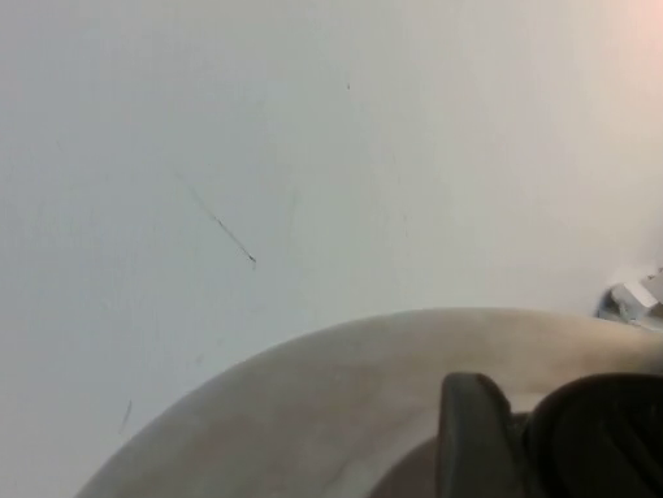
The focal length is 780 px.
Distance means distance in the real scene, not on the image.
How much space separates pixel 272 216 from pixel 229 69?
11.9cm

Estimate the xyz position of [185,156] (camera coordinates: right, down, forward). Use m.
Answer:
(-0.095, -0.060, 0.506)

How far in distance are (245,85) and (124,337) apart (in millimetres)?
186

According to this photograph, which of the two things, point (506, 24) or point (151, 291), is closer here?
point (151, 291)

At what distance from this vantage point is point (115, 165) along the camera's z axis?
0.47m

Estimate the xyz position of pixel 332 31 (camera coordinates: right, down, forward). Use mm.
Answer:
(0, -156, 562)

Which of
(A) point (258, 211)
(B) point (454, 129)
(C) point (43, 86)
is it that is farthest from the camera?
(B) point (454, 129)

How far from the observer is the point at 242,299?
0.58m

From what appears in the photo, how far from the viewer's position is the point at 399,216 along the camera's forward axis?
0.69m

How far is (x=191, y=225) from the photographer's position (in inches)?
20.76

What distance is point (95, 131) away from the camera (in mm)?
456

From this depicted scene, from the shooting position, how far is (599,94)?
2.878 ft

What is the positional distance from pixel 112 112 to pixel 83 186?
0.05 meters

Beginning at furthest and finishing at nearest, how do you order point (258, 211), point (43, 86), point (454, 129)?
1. point (454, 129)
2. point (258, 211)
3. point (43, 86)

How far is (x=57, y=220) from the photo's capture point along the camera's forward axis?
0.46 metres

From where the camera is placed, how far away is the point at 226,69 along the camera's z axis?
506 millimetres

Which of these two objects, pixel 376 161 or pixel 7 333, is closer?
pixel 7 333

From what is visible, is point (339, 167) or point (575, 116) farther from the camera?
point (575, 116)

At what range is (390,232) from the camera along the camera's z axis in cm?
68.5

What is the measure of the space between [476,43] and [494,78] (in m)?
0.05

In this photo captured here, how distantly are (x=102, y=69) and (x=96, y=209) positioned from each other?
8.5 centimetres

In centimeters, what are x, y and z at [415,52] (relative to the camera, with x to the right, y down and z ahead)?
(6.7, -15.9, 63.5)

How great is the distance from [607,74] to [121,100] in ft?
1.98
